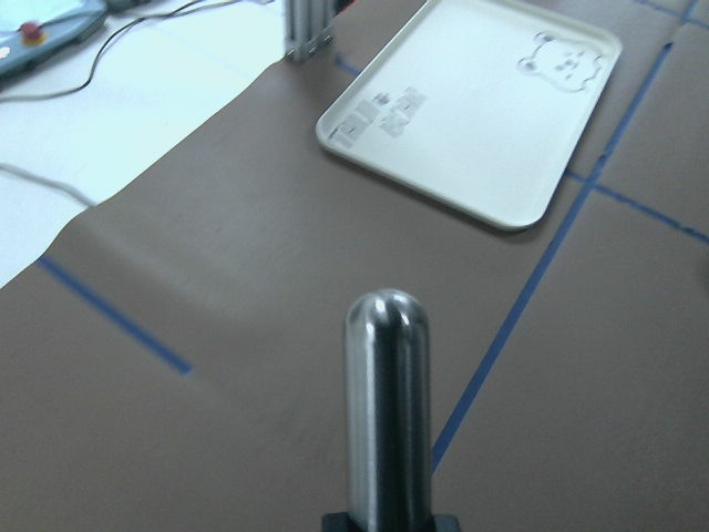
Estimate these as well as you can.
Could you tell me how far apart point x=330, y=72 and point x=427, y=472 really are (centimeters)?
59.6 centimeters
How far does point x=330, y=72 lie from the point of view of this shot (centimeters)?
64.6 centimeters
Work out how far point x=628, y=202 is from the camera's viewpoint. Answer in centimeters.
55.2 centimeters
